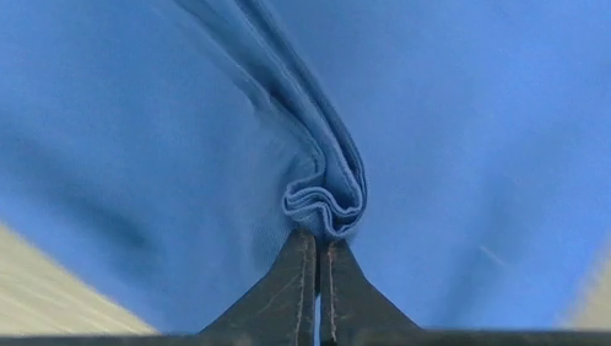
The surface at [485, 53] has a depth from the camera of 27.1 centimetres.
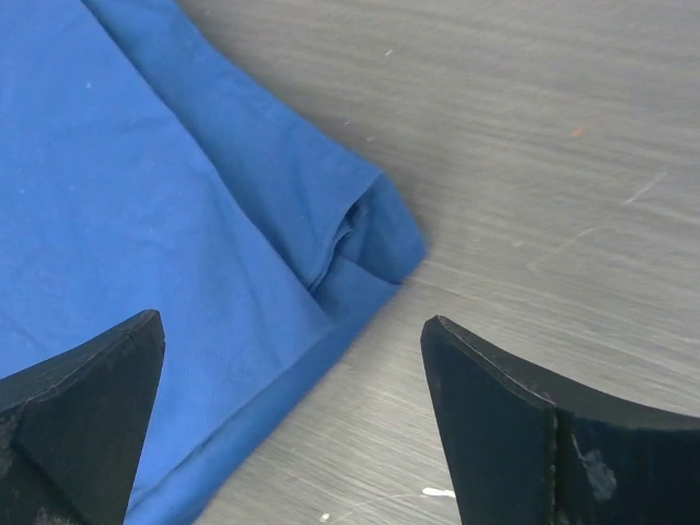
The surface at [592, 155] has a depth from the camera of 31.8 centimetres.
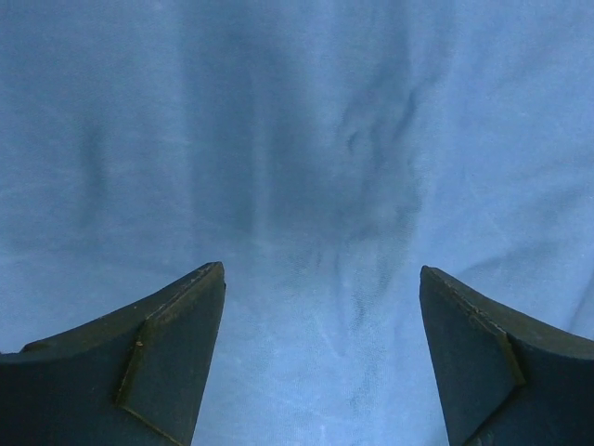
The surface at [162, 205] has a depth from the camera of 16.1 centimetres.
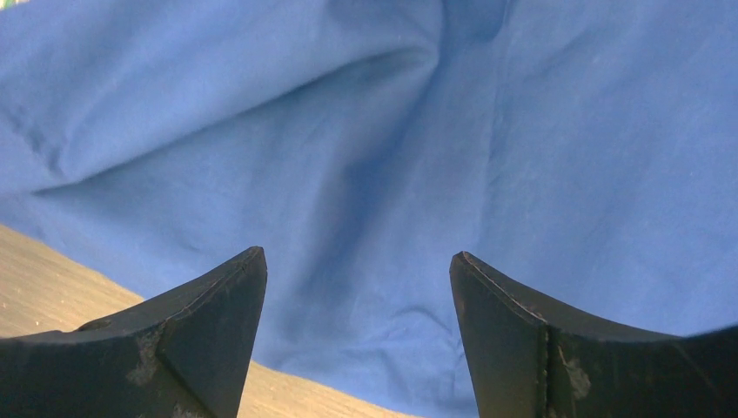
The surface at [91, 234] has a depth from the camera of 22.2 centimetres.
